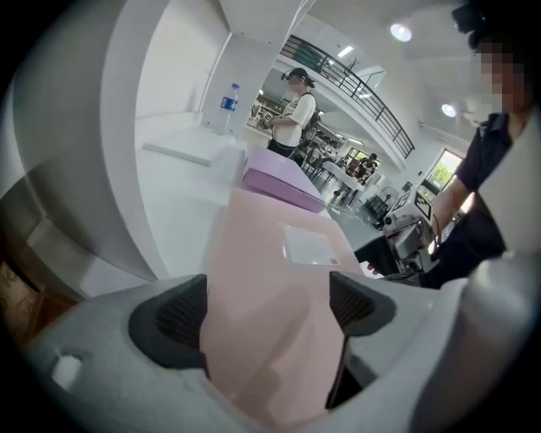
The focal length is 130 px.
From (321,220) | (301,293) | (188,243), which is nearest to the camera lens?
(301,293)

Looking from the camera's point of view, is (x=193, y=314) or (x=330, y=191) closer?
(x=193, y=314)

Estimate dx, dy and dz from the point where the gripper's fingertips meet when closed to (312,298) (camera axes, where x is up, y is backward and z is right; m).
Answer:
(-0.030, -0.001, 0.035)

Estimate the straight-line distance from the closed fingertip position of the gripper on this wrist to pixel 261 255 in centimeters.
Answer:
2.8

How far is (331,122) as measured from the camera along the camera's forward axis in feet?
12.845

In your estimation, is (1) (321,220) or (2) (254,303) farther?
(1) (321,220)

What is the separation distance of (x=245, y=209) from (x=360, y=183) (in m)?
3.679

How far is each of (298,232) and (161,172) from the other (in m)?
0.281

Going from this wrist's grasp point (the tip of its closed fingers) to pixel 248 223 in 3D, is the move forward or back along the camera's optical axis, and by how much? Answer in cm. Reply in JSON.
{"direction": "forward", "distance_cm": 4.7}

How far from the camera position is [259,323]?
78mm

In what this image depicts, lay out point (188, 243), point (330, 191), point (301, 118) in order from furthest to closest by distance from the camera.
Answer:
1. point (330, 191)
2. point (301, 118)
3. point (188, 243)

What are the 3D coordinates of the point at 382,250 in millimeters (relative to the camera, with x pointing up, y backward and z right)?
(-76, -214, 239)

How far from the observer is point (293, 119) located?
1.094 m

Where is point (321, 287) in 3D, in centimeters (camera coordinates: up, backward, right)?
(-8.1, -12.4, 5.7)

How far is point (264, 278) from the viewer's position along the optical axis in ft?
0.363

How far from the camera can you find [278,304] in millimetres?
95

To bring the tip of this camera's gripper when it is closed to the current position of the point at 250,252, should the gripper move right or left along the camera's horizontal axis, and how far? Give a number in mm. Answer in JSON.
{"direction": "left", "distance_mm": 28}

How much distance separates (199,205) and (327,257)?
0.210 m

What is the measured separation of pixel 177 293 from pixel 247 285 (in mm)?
63

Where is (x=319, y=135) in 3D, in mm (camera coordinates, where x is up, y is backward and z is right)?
(2604, -3650, 1624)

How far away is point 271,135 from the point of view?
1.297 m

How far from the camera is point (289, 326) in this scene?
0.272 feet

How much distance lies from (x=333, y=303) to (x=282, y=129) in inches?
59.12

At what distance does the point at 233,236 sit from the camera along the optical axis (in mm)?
135

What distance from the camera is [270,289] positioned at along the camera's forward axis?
0.104 meters

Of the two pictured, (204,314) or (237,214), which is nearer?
(204,314)

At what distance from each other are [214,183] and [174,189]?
8.2cm
